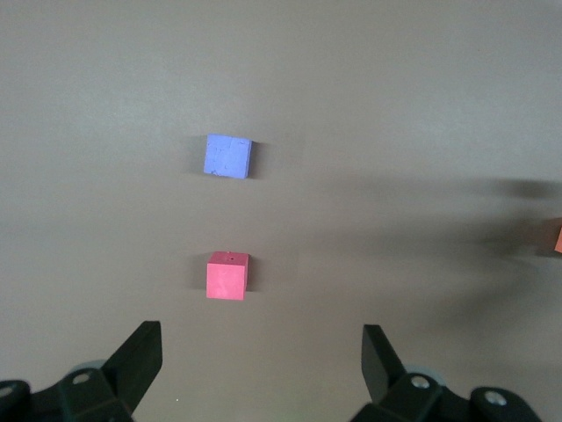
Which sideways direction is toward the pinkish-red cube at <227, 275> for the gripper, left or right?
Left.

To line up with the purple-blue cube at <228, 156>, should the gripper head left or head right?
Left.

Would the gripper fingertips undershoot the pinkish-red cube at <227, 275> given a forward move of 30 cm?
Yes.

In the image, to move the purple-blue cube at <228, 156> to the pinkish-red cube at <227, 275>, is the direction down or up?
Down.

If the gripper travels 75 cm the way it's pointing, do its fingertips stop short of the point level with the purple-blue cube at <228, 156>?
No.

